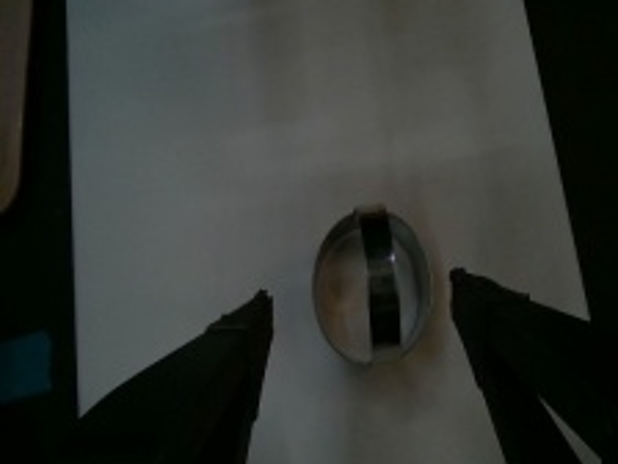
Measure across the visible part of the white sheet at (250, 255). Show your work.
Physical span ≈ 29.6 cm
Edge pixels: (76, 261), (572, 244)
Span in the image = sqrt((572 - 76)^2 + (261 - 244)^2) = 496 px
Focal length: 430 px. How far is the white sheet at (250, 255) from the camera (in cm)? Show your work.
Distance = focal length * physical span / span in the image = 430 * 29.6 / 496 = 25.7 cm
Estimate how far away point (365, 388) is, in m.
0.24
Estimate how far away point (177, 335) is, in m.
0.25
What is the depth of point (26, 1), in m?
0.28
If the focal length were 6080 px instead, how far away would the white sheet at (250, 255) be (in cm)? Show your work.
Distance = focal length * physical span / span in the image = 6080 * 29.6 / 496 = 362.8 cm
